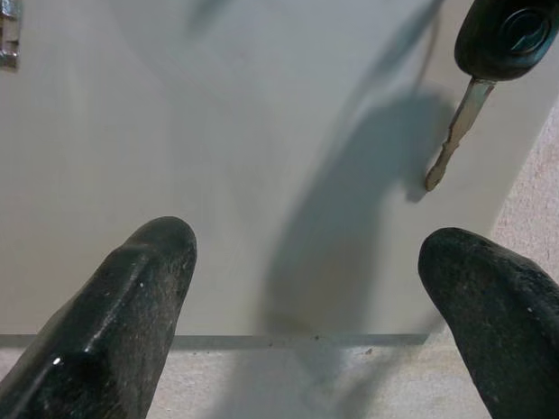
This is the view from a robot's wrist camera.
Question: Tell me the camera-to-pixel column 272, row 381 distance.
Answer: 0.194 m

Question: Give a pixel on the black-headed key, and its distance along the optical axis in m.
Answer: column 498, row 54, 0.109 m

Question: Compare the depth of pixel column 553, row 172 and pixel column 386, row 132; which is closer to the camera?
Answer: Pixel column 386, row 132

